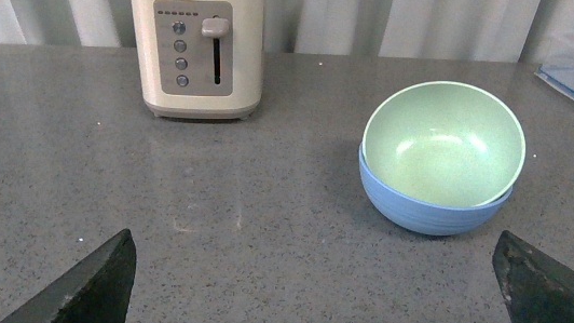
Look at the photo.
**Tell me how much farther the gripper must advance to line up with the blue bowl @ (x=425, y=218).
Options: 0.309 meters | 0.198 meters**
0.198 meters

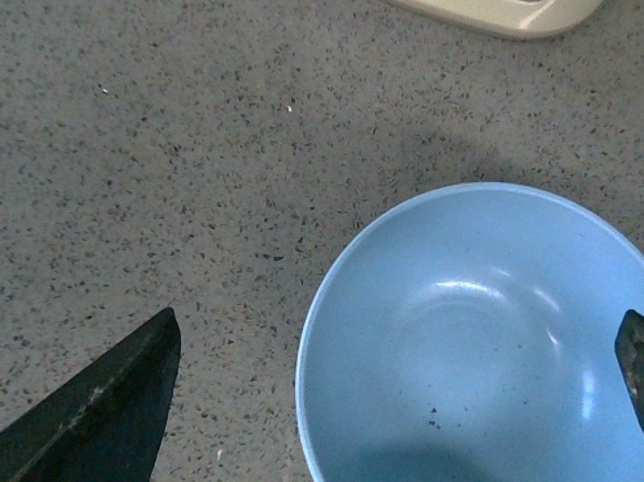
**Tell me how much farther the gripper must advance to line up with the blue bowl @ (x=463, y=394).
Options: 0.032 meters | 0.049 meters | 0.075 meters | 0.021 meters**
0.075 meters

